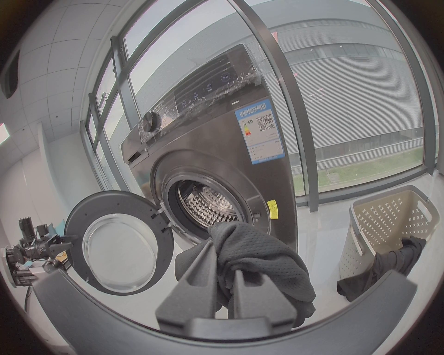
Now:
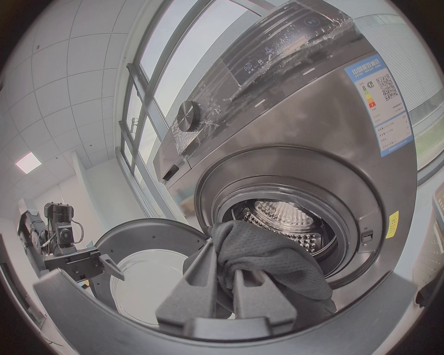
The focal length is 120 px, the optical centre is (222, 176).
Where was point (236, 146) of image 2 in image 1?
[175, 146]
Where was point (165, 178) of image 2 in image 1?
[130, 160]
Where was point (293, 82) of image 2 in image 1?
[204, 117]
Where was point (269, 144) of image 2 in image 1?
[191, 148]
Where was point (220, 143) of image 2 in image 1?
[167, 143]
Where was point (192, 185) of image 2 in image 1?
[149, 167]
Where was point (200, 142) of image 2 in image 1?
[155, 140]
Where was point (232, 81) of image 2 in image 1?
[175, 109]
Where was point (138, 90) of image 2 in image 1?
[115, 66]
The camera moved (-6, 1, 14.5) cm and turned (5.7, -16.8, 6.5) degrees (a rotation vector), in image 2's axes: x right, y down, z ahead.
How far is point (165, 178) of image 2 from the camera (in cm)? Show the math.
In image 1: (130, 160)
Lens distortion: too large to triangulate
Depth by eye: about 37.5 cm
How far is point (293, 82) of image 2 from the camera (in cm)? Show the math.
In image 1: (204, 117)
Lens distortion: too large to triangulate
Depth by eye: about 10.4 cm
